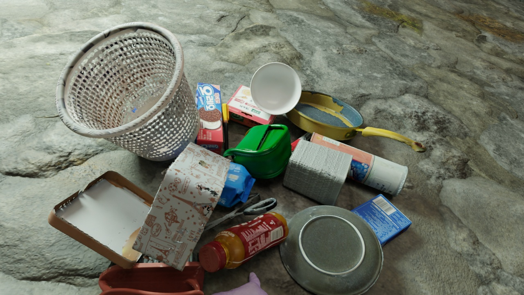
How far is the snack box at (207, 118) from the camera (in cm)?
83.9
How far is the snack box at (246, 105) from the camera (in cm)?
90.7
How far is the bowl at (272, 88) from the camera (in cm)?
88.1
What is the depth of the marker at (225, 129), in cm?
82.2
